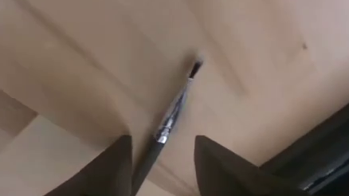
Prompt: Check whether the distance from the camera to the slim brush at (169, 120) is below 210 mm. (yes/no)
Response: Yes.

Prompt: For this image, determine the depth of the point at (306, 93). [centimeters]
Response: Around 14.4 cm.

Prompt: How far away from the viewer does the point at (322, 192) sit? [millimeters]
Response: Around 177 mm.

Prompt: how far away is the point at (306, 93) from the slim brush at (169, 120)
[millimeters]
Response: Around 77 mm.

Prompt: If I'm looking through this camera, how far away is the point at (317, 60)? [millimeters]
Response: Around 133 mm.

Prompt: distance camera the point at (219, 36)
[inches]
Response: Around 4.1 in.

